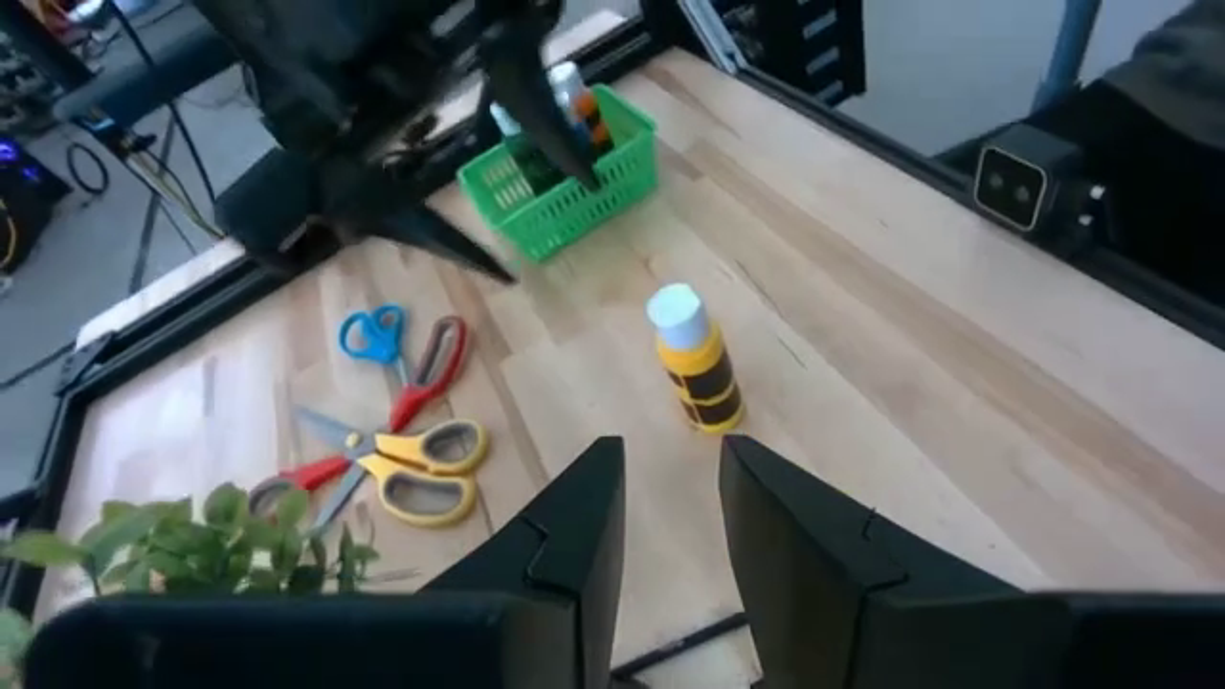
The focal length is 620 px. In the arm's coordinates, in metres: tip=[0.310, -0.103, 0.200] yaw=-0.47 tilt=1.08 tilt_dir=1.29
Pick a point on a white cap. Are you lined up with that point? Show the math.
White cap: at (674, 305)
Going straight down, the gripper lands: below the image
Gap right in the image ≈ -0.024 m
Gap up in the image ≈ 0.153 m
Image right, in the arm's axes = (cos(yaw), sin(yaw)) = (cos(-0.47), sin(-0.47)) = (0.892, -0.453)
Image up, in the arm's axes = (-sin(yaw), cos(yaw)) = (0.453, 0.892)
Move = gap right · image right + gap up · image up = -0.024 · (0.892, -0.453) + 0.153 · (0.453, 0.892) = (0.048, 0.147) m
Goal = tip + move = (0.310, -0.103) + (0.048, 0.147) = (0.358, 0.044) m
Distance to move = √(0.048² + 0.147²) = 0.155 m
Lined up (within 0.02 m)? 0.155 ≥ 0.02, so no
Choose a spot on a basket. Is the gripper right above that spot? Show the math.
Basket: at (542, 221)
Going straight down, the gripper lands: below the image
Gap right in the image ≈ -0.136 m
Gap up in the image ≈ 0.337 m
Image right, in the arm's axes = (cos(yaw), sin(yaw)) = (cos(-0.47), sin(-0.47)) = (0.892, -0.453)
Image up, in the arm's axes = (-sin(yaw), cos(yaw)) = (0.453, 0.892)
Move = gap right · image right + gap up · image up = -0.136 · (0.892, -0.453) + 0.337 · (0.453, 0.892) = (0.031, 0.362) m
Goal = tip + move = (0.310, -0.103) + (0.031, 0.362) = (0.341, 0.259) m
Distance to move = √(0.031² + 0.362²) = 0.363 m
Lined up (within 0.02 m)? 0.363 ≥ 0.02, so no
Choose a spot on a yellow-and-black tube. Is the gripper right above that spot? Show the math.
Yellow-and-black tube: at (691, 347)
Going straight down, the gripper lands: below the image
Gap right in the image ≈ -0.021 m
Gap up in the image ≈ 0.141 m
Image right, in the arm's axes = (cos(yaw), sin(yaw)) = (cos(-0.47), sin(-0.47)) = (0.892, -0.453)
Image up, in the arm's axes = (-sin(yaw), cos(yaw)) = (0.453, 0.892)
Move = gap right · image right + gap up · image up = -0.021 · (0.892, -0.453) + 0.141 · (0.453, 0.892) = (0.045, 0.135) m
Goal = tip + move = (0.310, -0.103) + (0.045, 0.135) = (0.355, 0.032) m
Distance to move = √(0.045² + 0.135²) = 0.142 m
Lined up (within 0.02 m)? 0.142 ≥ 0.02, so no
